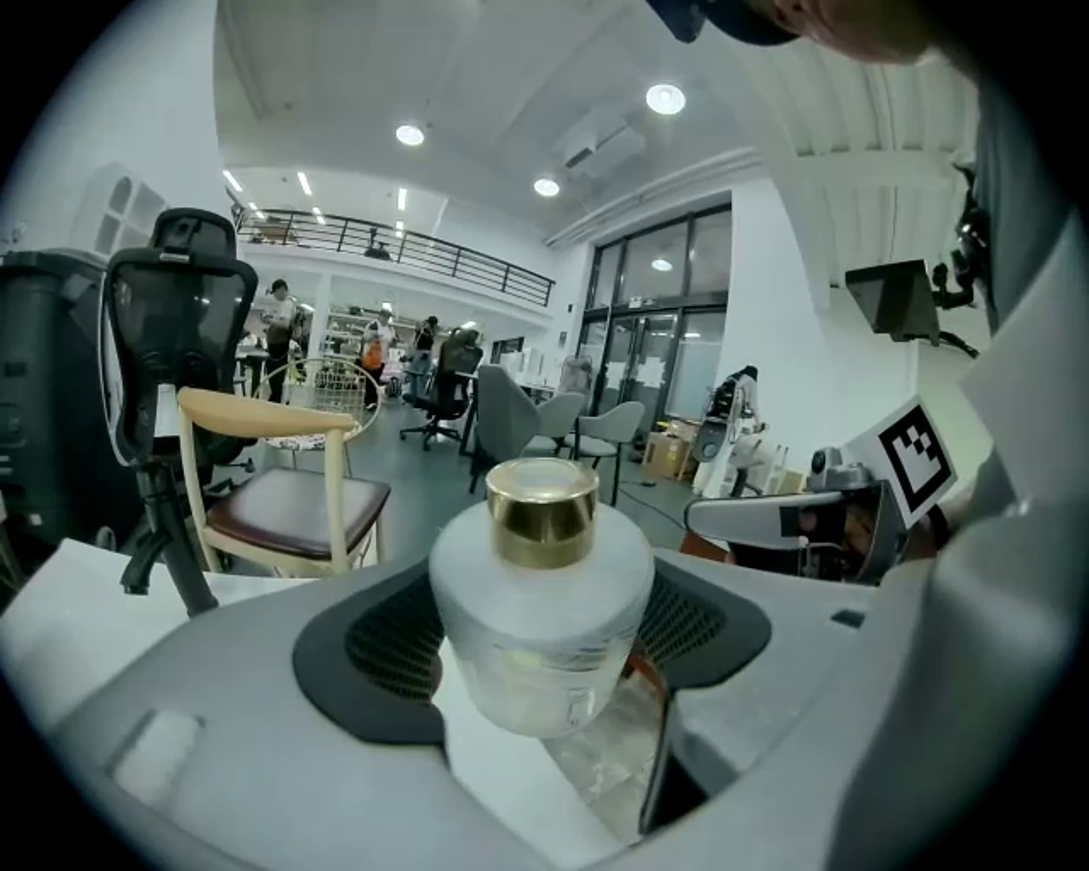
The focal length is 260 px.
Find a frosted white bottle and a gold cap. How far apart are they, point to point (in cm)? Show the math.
Frosted white bottle: pixel (541, 621), depth ~ 5.0 cm
Gold cap: pixel (541, 509), depth ~ 5.3 cm
Offset across the image ~ 2.6 cm
Depth offset = 5.3 - 5.0 = 0.3 cm
Total distance = sqrt(offset across the image**2 + depth offset**2) = sqrt(2.6**2 + 0.3**2) = 2.6 cm
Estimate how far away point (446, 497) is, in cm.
152.1
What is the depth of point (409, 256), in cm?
427.5
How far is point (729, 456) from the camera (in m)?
2.322
